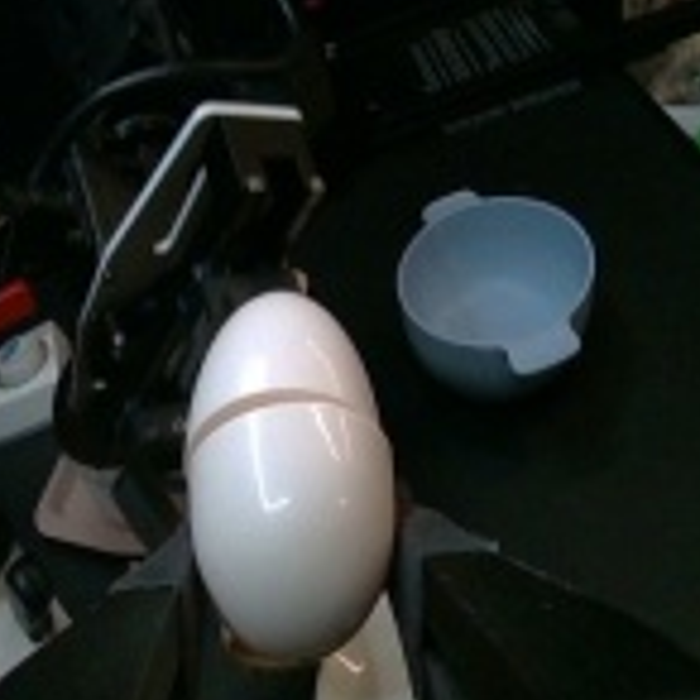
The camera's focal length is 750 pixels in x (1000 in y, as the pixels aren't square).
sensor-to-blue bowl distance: 55.5 cm.
